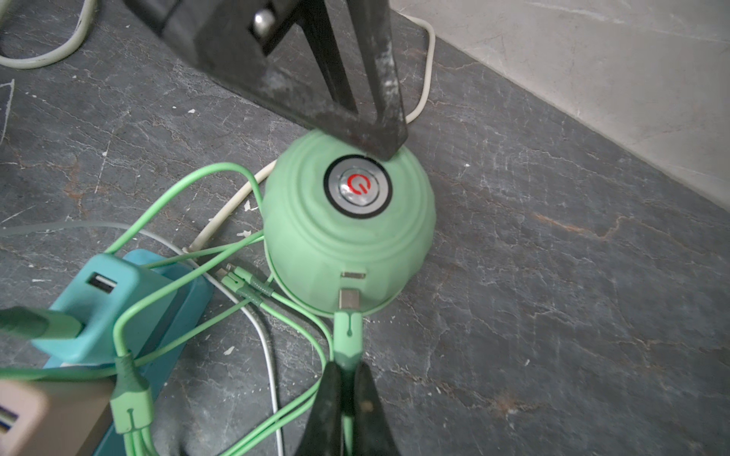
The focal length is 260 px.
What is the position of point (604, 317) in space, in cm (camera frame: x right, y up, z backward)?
(22.2, -7.2, -22.3)

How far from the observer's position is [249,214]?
0.21m

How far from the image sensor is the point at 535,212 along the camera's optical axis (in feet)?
0.84

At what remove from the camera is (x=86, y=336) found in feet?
0.34

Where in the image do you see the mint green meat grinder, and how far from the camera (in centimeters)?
[349,221], 9.9 centimeters

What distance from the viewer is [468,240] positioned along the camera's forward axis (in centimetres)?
23.2

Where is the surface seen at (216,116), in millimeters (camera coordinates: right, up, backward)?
(-130, 100, -244)

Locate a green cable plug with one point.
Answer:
(348, 335)

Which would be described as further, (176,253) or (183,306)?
(176,253)

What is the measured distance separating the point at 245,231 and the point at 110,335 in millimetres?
108

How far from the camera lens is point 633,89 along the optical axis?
0.986ft

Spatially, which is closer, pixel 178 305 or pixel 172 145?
pixel 178 305

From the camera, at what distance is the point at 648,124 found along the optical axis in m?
0.31

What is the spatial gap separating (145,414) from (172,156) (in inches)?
7.17

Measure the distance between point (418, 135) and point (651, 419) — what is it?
0.29 metres

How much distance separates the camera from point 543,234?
0.810 feet

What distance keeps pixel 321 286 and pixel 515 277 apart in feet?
0.66

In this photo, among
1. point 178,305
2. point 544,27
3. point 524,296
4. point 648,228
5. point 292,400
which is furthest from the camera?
point 544,27

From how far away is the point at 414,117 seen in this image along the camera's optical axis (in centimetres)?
27.3
